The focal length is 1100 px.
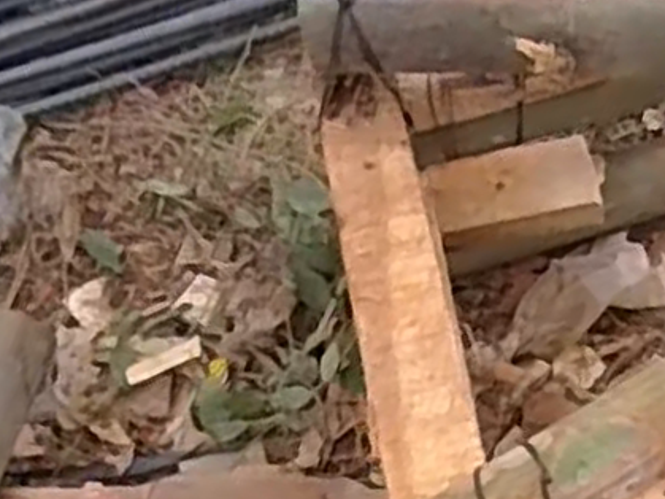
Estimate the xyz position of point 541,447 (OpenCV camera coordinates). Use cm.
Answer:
(10.2, 9.6, 52.0)

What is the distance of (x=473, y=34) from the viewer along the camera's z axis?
0.691 metres

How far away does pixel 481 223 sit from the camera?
758 millimetres

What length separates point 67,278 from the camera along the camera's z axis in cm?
89.9

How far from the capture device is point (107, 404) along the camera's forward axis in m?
0.819

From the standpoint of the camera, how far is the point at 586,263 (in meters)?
0.789

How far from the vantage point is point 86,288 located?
0.896m

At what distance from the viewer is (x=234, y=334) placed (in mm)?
839

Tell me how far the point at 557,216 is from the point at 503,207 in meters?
0.038

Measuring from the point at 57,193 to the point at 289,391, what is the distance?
277mm

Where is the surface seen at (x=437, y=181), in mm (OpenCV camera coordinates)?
(76, -46, 780)

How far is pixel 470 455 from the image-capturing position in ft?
1.834

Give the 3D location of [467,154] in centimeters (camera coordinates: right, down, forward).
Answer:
(9.7, -6.6, 78.3)

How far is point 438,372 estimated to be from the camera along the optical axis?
59.2cm

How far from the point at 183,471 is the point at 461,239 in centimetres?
24.8

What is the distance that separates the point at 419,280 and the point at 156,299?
0.310 m

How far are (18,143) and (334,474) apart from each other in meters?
0.397
